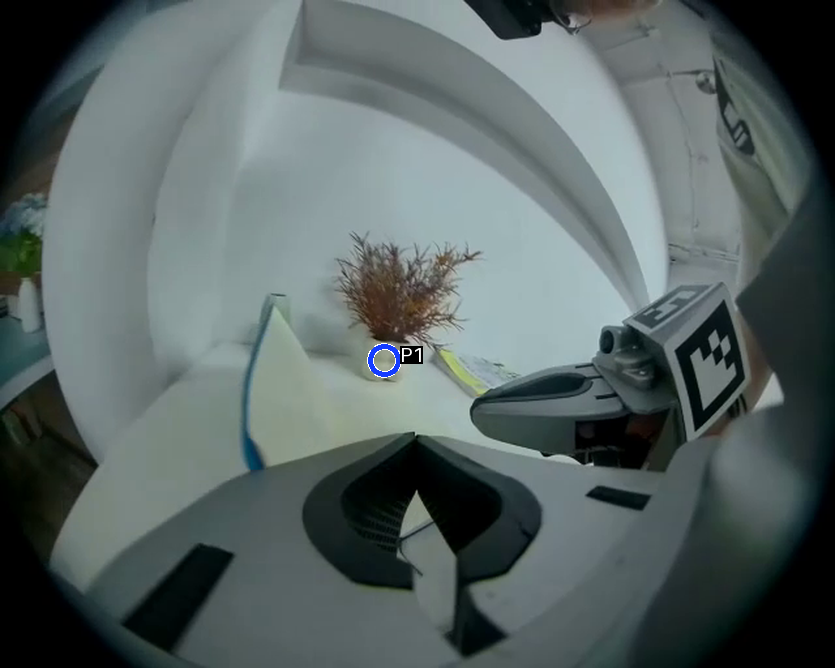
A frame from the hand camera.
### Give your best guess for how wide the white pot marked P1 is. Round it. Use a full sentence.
The true width of the white pot marked P1 is 9 centimeters.

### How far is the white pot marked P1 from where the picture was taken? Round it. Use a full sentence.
The estimated depth of the white pot marked P1 from the camera is 35 centimeters.

